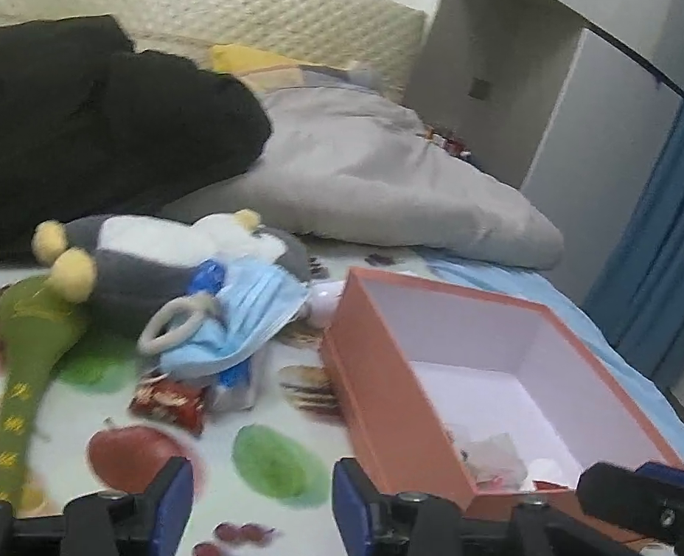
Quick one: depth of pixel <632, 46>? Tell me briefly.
The depth of pixel <632, 46> is 189.9 centimetres.
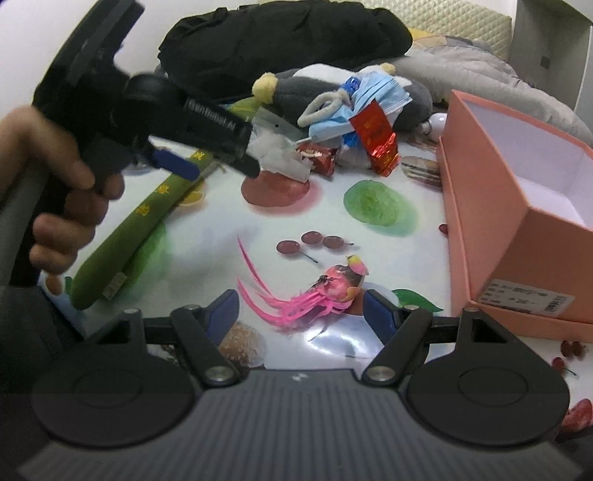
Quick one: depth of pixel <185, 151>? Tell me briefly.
The depth of pixel <185, 151> is 40.9 centimetres.
